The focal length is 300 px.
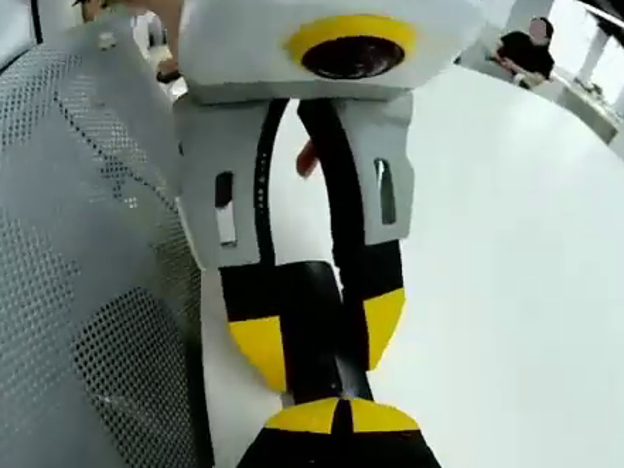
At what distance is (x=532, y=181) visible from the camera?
305 mm

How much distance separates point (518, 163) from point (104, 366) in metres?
0.487

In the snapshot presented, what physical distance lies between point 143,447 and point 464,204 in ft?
1.045

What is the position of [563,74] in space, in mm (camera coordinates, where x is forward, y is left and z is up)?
(2824, -3722, 2573)

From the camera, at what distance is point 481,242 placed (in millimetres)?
221

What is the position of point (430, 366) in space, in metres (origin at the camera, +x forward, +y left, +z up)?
(0.152, -0.068, -0.077)

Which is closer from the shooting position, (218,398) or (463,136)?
(218,398)

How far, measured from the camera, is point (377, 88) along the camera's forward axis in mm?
92

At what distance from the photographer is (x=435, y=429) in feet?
0.416

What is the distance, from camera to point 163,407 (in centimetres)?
15.2

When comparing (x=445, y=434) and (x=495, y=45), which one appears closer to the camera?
(x=445, y=434)

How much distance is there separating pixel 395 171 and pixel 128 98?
0.207 m

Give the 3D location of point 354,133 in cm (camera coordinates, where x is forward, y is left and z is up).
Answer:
(11.1, -1.6, 3.9)

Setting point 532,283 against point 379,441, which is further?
point 532,283

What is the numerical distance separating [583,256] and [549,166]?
0.641 feet

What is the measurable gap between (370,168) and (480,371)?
5.55 inches

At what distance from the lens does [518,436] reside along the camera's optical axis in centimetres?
11.9

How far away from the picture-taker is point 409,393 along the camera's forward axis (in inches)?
5.54

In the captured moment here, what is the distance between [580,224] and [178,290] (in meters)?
0.448

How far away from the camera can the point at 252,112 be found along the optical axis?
9.8 centimetres

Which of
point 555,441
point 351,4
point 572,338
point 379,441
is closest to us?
point 351,4

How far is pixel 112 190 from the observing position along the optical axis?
0.623ft

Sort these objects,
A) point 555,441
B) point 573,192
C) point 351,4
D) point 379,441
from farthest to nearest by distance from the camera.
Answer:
point 573,192, point 555,441, point 379,441, point 351,4
